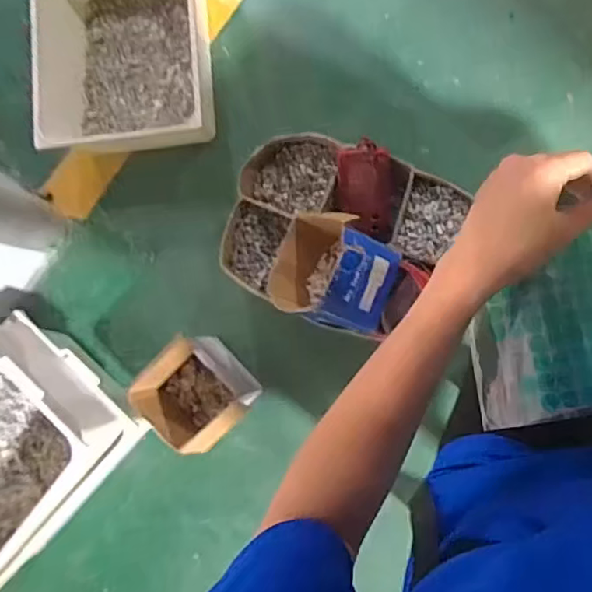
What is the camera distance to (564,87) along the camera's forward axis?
35.72 inches

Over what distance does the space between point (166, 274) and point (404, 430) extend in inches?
33.17

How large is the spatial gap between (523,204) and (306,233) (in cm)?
56.4

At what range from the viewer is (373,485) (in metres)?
0.37

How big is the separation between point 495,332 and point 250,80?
0.84 metres

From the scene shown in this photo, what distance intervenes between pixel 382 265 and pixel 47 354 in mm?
542

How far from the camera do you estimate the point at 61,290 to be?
1.13m

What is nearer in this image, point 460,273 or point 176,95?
point 460,273

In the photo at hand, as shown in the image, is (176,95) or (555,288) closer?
(555,288)

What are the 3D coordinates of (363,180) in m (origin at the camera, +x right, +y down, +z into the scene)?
(0.112, -0.180, 0.889)

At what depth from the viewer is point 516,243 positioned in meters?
0.34

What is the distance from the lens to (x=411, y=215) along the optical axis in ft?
2.88

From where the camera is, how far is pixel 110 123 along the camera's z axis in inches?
45.33

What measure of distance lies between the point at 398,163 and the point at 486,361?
554mm

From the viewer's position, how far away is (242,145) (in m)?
1.09

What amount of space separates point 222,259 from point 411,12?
0.56 m

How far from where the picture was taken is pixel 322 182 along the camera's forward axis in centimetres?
95.1

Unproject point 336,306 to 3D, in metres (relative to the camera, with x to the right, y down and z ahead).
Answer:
(0.062, 0.015, 0.788)

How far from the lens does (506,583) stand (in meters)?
0.31

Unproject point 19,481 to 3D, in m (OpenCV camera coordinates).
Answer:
(-0.398, 0.280, 0.994)
